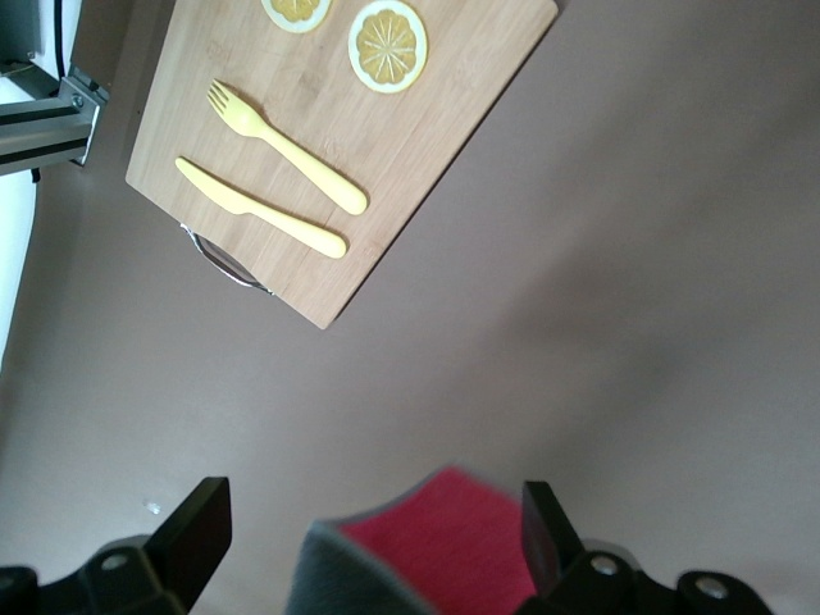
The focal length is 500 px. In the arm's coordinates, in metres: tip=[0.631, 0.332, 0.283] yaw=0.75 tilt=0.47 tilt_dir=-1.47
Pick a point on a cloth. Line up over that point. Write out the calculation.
Cloth: at (434, 545)
Spot straight below the gripper: (498, 226)
Error right in the image ≈ 0.013 m (measured parallel to the ground, though from here the point appears left of the landing spot)
Error up in the image ≈ -0.058 m
Image right, in the arm's axes = (cos(yaw), sin(yaw)) = (cos(0.75), sin(0.75)) = (0.732, 0.682)
Image up, in the arm's axes = (-sin(yaw), cos(yaw)) = (-0.682, 0.732)
Move = error right · image right + error up · image up = 0.013 · (0.732, 0.682) + (-0.058) · (-0.682, 0.732) = (0.049, -0.034) m
New position = tip + move = (0.631, 0.332) + (0.049, -0.034) = (0.680, 0.298) m
Length of the move = √(0.049² + (-0.034)²) = 0.060 m
Lined up before the move (within 0.02 m)? 0.060 ≥ 0.02, so no
